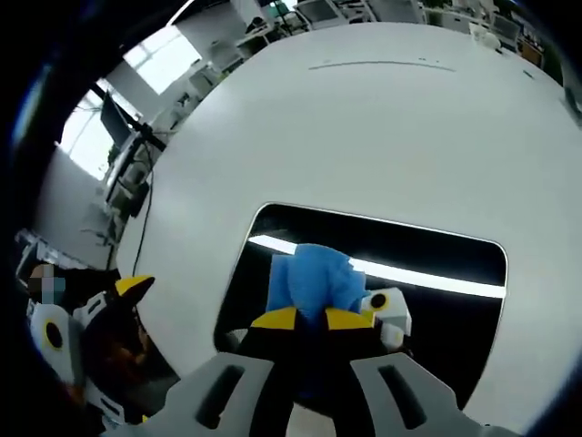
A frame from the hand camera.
| the spot at pixel <269, 89> or the spot at pixel <423, 199> in front | The spot at pixel <423, 199>. |
| the spot at pixel <314, 77> depth (from camera) | 0.28 meters. |
| direct distance the spot at pixel <144, 218>–the spot at pixel <423, 199> | 0.50 meters. |
| the spot at pixel <380, 264> depth from viewpoint | 0.12 meters. |
| distance from camera to the spot at pixel <211, 198> | 0.23 meters. |
| the spot at pixel <308, 194> distance from the spot at pixel <314, 77> | 0.26 meters. |
